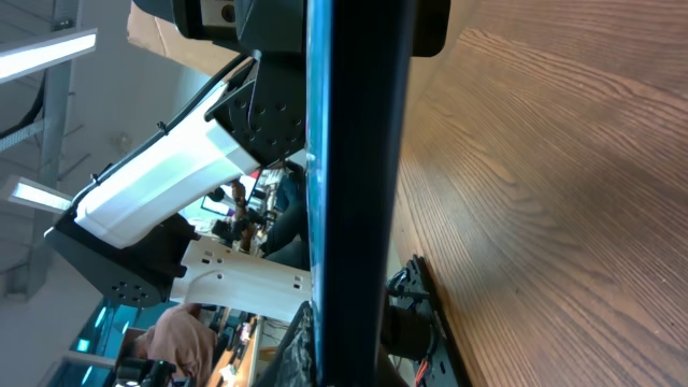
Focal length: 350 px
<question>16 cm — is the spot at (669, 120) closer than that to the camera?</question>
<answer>no</answer>
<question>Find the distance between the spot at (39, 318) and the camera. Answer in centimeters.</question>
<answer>354.4</answer>
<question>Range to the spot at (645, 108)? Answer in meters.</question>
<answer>0.351</answer>
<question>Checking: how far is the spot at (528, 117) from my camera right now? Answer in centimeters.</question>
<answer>50.2</answer>
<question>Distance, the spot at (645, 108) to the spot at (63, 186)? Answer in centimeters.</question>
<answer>444.0</answer>
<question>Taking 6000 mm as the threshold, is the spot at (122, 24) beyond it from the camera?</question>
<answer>no</answer>
